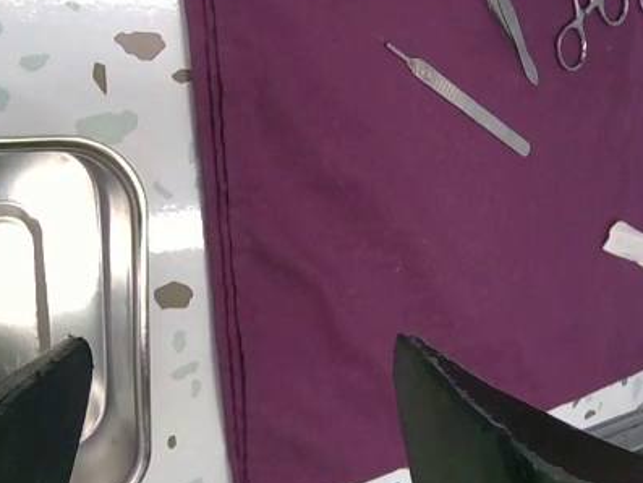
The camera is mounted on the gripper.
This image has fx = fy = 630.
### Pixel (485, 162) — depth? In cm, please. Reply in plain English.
The estimated depth of pixel (485, 162) from the camera is 37.3 cm.

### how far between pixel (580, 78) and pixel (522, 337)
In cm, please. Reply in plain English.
Straight-line distance, pixel (580, 78) to pixel (522, 337): 17.0 cm.

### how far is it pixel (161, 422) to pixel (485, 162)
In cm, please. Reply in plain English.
Between pixel (161, 422) and pixel (485, 162), the distance is 23.0 cm.

